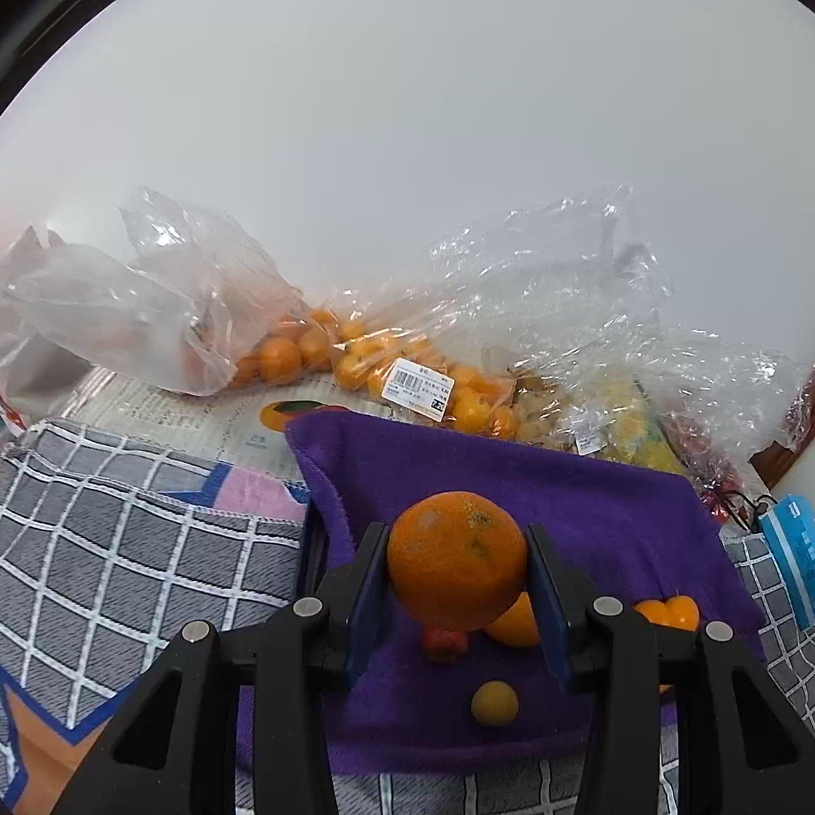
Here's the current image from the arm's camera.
Q: Which side of the image, left or right, is farther from the purple towel near (638, 530)?
A) left B) right
A: A
Q: If both were identical tools, which would look smaller to this wrist camera, the large orange near (457, 550) or the small red fruit near (443, 646)?
A) the large orange B) the small red fruit
A: B
